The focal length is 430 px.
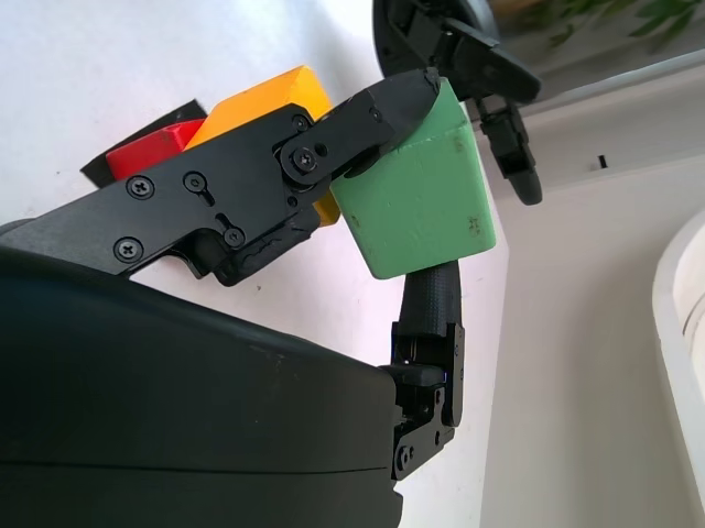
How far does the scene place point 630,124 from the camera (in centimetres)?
117.8

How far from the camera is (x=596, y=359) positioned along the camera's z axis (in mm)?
822

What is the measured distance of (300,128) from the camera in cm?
9.1

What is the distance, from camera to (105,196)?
0.220 feet

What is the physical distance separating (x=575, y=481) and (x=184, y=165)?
2.717ft

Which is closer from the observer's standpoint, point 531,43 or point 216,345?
point 216,345

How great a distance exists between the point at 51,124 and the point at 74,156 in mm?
14

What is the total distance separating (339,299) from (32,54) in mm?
234

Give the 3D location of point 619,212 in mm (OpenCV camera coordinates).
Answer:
(604, -123, 1006)

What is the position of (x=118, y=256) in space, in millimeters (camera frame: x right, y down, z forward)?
(-38, -1, 68)

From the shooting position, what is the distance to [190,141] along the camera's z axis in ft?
0.57

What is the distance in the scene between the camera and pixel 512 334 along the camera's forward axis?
0.95 metres

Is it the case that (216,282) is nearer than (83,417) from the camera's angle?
No

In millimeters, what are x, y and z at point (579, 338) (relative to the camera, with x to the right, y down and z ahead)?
(439, 147, 865)

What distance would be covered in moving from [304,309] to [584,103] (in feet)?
4.51

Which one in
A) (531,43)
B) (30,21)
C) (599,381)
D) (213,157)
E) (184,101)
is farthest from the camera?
(531,43)

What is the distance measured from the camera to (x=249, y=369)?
0.07 m

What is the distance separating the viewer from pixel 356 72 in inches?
16.37

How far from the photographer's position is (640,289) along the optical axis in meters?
0.87

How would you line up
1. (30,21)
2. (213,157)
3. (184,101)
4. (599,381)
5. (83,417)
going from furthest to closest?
1. (599,381)
2. (184,101)
3. (30,21)
4. (213,157)
5. (83,417)

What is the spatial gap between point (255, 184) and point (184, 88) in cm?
18.7

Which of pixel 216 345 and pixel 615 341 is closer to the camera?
pixel 216 345
